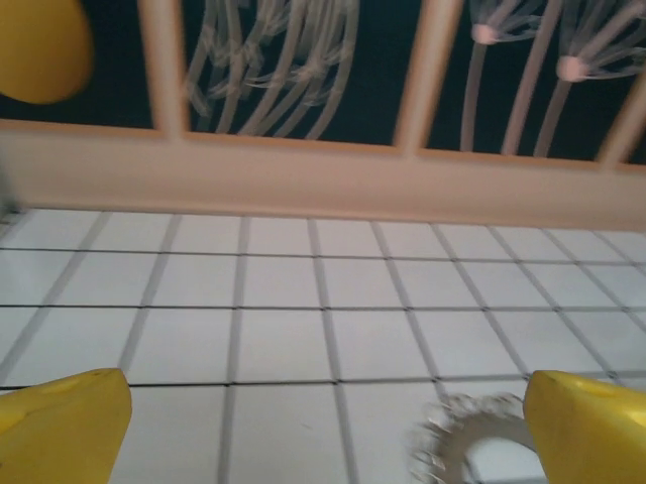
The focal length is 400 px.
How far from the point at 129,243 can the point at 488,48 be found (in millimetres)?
552

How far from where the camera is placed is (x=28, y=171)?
1.901 ft

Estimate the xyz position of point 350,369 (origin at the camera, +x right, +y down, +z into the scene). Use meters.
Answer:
(0.029, 0.124, 0.394)

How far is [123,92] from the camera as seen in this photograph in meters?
0.53

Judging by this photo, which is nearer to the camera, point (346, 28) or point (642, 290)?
point (346, 28)

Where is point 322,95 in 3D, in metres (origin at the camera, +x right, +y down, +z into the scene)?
(0.002, -0.210, 0.560)

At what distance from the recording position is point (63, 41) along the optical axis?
49.3 centimetres

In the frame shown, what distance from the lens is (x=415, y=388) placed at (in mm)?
383

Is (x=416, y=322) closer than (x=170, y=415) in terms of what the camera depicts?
No

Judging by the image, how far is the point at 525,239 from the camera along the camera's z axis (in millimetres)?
643

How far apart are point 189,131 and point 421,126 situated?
34.1cm

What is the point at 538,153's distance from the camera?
0.64 meters

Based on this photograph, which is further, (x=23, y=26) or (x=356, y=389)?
(x=23, y=26)

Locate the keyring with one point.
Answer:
(453, 455)

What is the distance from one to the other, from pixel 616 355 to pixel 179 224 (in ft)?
1.88

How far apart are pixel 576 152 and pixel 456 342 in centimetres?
42.4

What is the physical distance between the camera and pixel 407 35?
527mm

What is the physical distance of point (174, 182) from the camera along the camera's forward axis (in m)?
0.61
